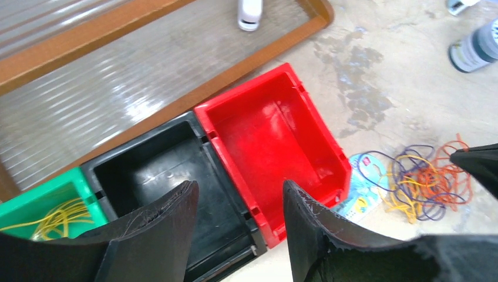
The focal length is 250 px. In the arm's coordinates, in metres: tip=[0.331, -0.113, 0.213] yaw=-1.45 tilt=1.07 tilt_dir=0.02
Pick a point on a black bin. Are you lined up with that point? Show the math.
Black bin: at (168, 157)
Where the gripper would land if it went straight down: (218, 194)
Error right in the picture ≈ -0.065 m
Error up in the picture ≈ 0.047 m
Picture right, in the arm's axes = (cos(yaw), sin(yaw)) = (cos(-1.45), sin(-1.45)) = (0.121, -0.993)
Picture up, in the arm's axes = (-sin(yaw), cos(yaw)) = (0.993, 0.121)
Move = error right · picture right + error up · picture up = -0.065 · (0.121, -0.993) + 0.047 · (0.993, 0.121) = (0.039, 0.070) m
Goal = tip + move = (0.331, -0.113) + (0.039, 0.070) = (0.370, -0.043) m
Distance to move = √(0.039² + 0.070²) = 0.080 m
Lined up (within 0.02 m)? 0.080 ≥ 0.02, so no
